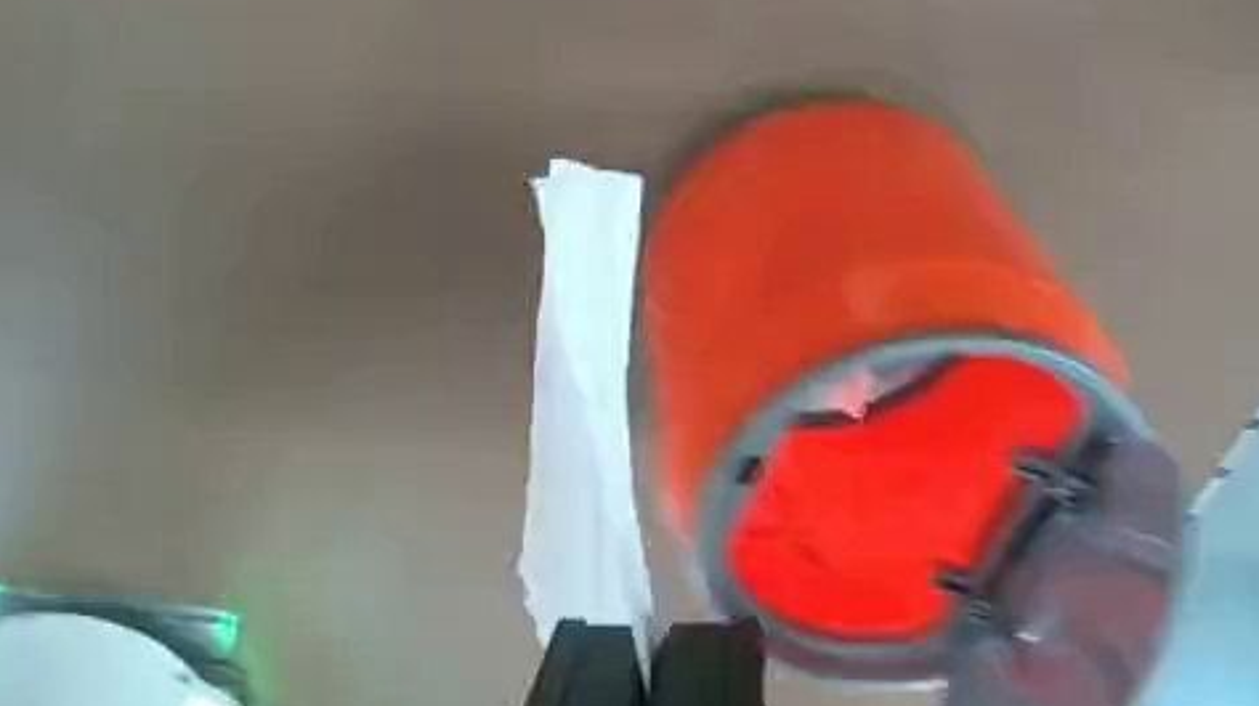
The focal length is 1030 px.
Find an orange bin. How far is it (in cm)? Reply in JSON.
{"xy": [864, 338], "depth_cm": 32.4}
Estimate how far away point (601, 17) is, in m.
0.456
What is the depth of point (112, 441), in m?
0.549
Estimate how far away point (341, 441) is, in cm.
56.3
